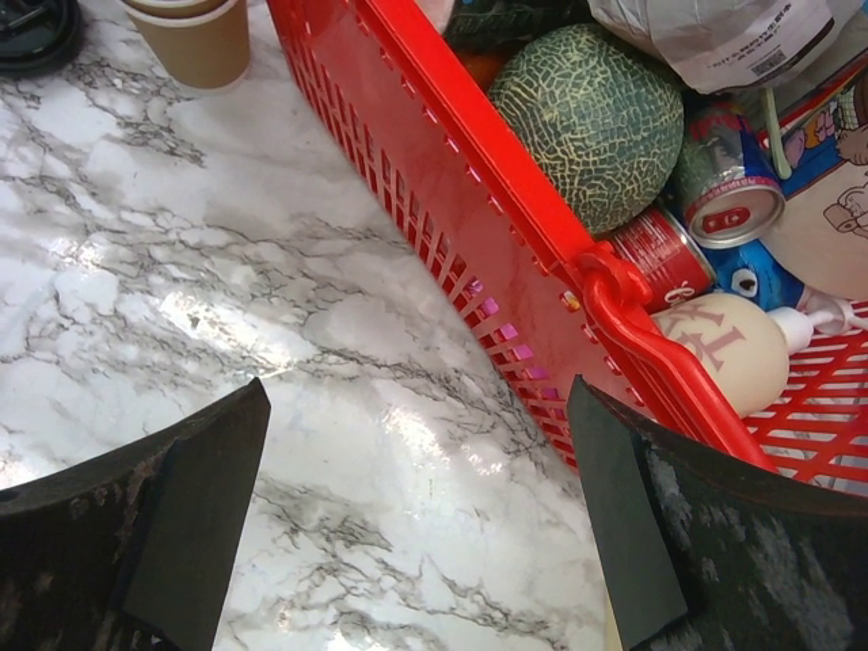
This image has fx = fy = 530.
what's the side-to-side gap from the fingers to the black lid @ (x=41, y=30) left by 27.2cm
In order to align with the red can @ (x=655, y=243), should the arm translate left or right? right
Is the red basket @ (x=547, y=299) on the left or right of the gripper as seen in the photo? right
left or right of the gripper, the cup @ (x=204, y=50)? left
What's the remaining forward stroke to the black lid @ (x=41, y=30)? roughly 32.2cm
depth of the cup @ (x=204, y=50) roughly 35.4cm
